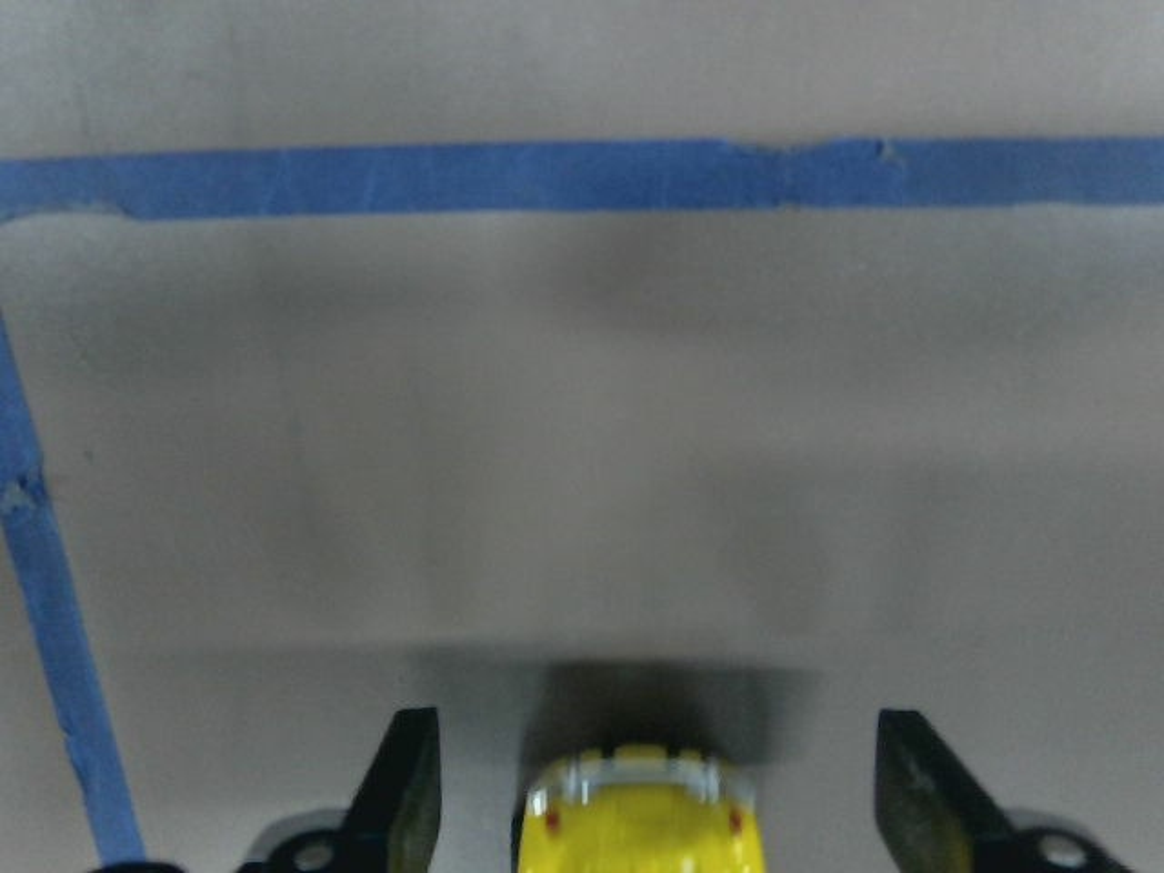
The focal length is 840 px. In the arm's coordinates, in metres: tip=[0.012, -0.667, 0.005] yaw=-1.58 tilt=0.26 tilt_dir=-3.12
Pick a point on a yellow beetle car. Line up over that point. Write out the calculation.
Yellow beetle car: at (637, 810)
Spot straight below the gripper: (647, 703)
Error right in the image ≈ -0.003 m
Error up in the image ≈ -0.011 m
Image right, in the arm's axes = (cos(yaw), sin(yaw)) = (cos(-1.58), sin(-1.58)) = (-0.009, -1.000)
Image up, in the arm's axes = (-sin(yaw), cos(yaw)) = (1.000, -0.009)
Move = error right × image right + error up × image up = -0.003 × (-0.009, -1.000) + (-0.011) × (1.000, -0.009) = (-0.011, 0.003) m
New position = tip + move = (0.012, -0.667) + (-0.011, 0.003) = (0.001, -0.664) m
Distance to move = √((-0.011)² + 0.003²) = 0.011 m
Lined up to begin with (within 0.02 m)? 0.011 < 0.02, so yes
